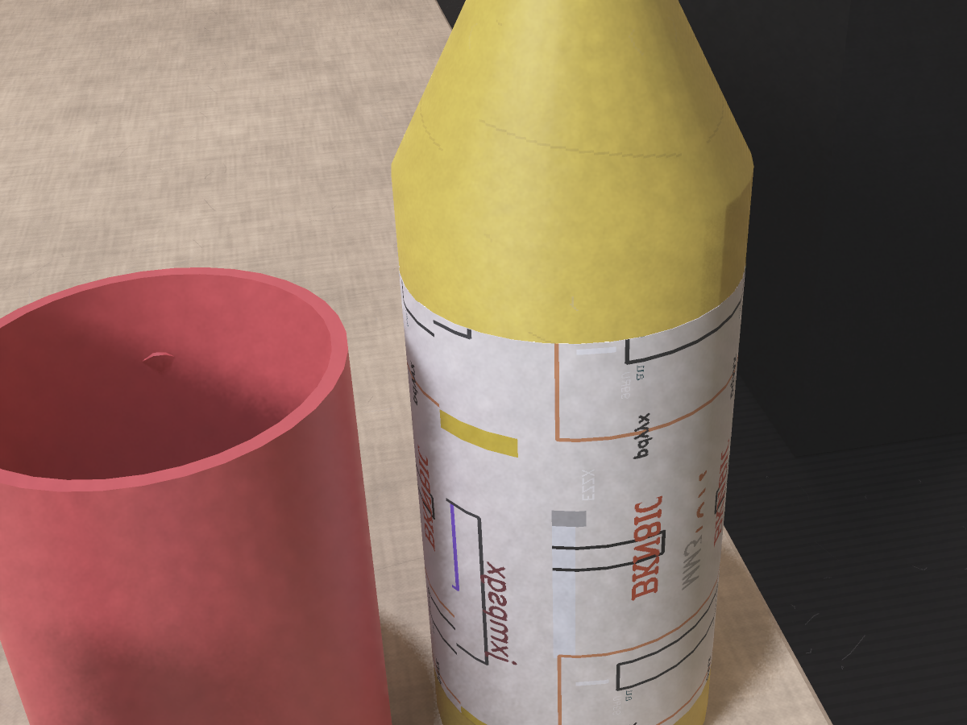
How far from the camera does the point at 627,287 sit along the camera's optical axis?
0.667ft

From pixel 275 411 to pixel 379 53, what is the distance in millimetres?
509

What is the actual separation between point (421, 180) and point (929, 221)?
48.04 inches

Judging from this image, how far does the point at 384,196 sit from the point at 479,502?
33.9 centimetres

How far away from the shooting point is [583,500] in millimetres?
226

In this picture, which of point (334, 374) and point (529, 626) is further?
point (529, 626)

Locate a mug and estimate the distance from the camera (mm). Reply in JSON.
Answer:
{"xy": [194, 545], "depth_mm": 198}

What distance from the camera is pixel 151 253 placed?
0.514 m

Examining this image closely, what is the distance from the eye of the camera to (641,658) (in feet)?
0.827

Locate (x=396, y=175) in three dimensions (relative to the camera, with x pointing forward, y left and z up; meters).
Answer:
(0.219, 0.016, 0.034)

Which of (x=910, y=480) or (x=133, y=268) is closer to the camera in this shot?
(x=133, y=268)

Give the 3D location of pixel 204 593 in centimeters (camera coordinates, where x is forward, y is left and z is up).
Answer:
(20.3, 4.7, -3.9)

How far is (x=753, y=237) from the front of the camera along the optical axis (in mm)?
1504

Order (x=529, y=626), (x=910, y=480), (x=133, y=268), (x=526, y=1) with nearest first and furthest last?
1. (x=526, y=1)
2. (x=529, y=626)
3. (x=133, y=268)
4. (x=910, y=480)

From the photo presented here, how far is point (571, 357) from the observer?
20.9cm

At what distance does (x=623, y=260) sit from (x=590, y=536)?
0.059 meters

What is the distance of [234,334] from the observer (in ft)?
0.838

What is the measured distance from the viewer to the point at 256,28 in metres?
0.786
